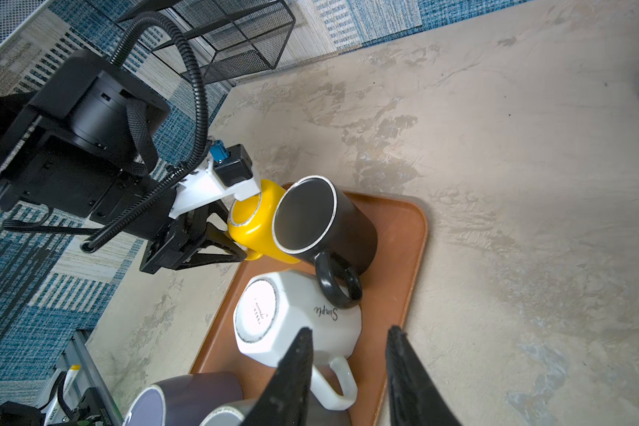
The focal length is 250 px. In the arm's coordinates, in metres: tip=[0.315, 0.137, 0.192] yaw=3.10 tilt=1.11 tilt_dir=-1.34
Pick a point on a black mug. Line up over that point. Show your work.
Black mug: at (323, 230)
Going straight down, the gripper lands at: (440, 359)
Offset right in the image: about -0.065 m
Offset up in the image: about 0.092 m
Image right, in the arm's axes = (cos(yaw), sin(yaw)) = (cos(3.10), sin(3.10)) = (-0.999, 0.042)
Image up, in the arm's axes = (-sin(yaw), cos(yaw)) = (-0.042, -0.999)
Move = offset right * image right + offset up * image up = -0.065 * (-0.999, 0.042) + 0.092 * (-0.042, -0.999) = (0.061, -0.095) m
Target = tip + move = (0.315, 0.137) + (0.061, -0.095) = (0.376, 0.042) m
Distance to move = sqrt(0.061^2 + (-0.095)^2) = 0.113 m
Lined up before the move (within 0.02 m)? 0.113 >= 0.02, so no
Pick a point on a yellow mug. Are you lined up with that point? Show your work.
Yellow mug: at (251, 213)
Going straight down, the gripper lands at: (440, 359)
Offset right in the image: about -0.164 m
Offset up in the image: about 0.136 m
Image right, in the arm's axes = (cos(yaw), sin(yaw)) = (cos(3.10), sin(3.10)) = (-0.999, 0.042)
Image up, in the arm's axes = (-sin(yaw), cos(yaw)) = (-0.042, -0.999)
Move = offset right * image right + offset up * image up = -0.164 * (-0.999, 0.042) + 0.136 * (-0.042, -0.999) = (0.158, -0.143) m
Target = tip + move = (0.315, 0.137) + (0.158, -0.143) = (0.473, -0.006) m
Distance to move = sqrt(0.158^2 + (-0.143)^2) = 0.213 m
Lined up (within 0.02 m)? 0.213 >= 0.02, so no
